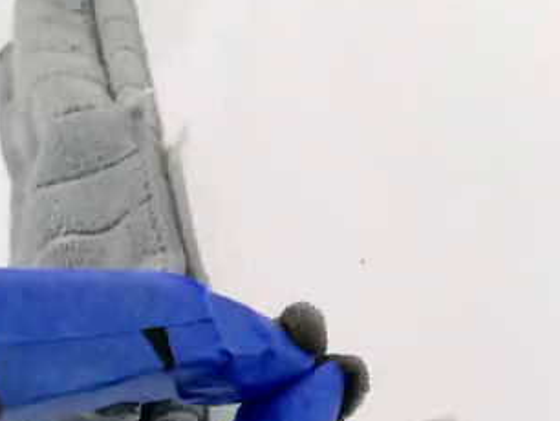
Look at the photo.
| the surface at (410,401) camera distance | 0.16 m |
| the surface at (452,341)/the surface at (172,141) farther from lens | the surface at (172,141) |
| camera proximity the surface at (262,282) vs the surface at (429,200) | the surface at (429,200) |
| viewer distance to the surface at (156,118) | 0.32 m |
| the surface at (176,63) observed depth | 0.33 m |
